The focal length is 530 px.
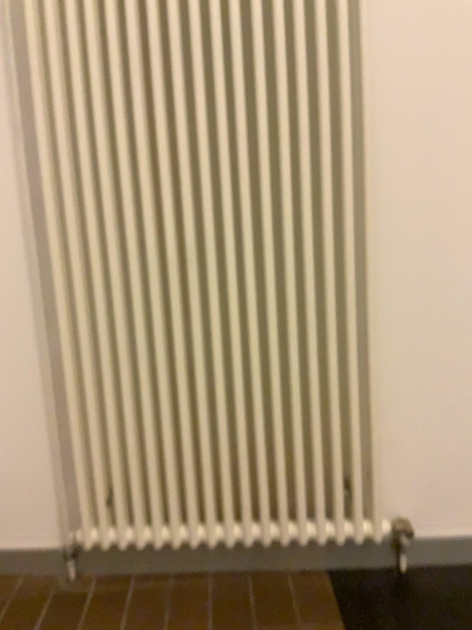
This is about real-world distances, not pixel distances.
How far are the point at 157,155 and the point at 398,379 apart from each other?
812 millimetres

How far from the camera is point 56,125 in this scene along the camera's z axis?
1.25 meters

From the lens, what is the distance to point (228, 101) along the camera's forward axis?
1194mm

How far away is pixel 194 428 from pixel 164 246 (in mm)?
471

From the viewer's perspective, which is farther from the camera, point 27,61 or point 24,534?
point 24,534

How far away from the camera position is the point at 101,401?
1.34m

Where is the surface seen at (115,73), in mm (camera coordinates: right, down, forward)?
(-269, -527, 1205)

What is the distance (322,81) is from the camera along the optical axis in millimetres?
1178

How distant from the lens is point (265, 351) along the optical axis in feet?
4.24

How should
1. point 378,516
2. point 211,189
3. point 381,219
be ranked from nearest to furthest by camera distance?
1. point 211,189
2. point 381,219
3. point 378,516

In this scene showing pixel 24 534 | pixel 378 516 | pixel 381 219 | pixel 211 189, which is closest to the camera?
pixel 211 189

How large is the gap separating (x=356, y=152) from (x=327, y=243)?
221 mm

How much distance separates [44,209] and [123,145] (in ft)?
0.91

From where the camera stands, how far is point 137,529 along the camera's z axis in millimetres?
1427

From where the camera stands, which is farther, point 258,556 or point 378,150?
point 258,556

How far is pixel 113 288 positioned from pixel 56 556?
31.1 inches

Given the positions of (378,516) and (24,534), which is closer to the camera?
(378,516)

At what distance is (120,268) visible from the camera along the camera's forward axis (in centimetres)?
134

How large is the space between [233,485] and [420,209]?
0.86 meters

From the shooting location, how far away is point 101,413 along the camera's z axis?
135 cm

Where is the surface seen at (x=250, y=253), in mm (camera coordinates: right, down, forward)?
(39, -133, 1307)

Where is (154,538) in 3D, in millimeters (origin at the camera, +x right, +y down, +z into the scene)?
(-217, 625, 1450)

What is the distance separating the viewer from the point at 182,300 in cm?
133
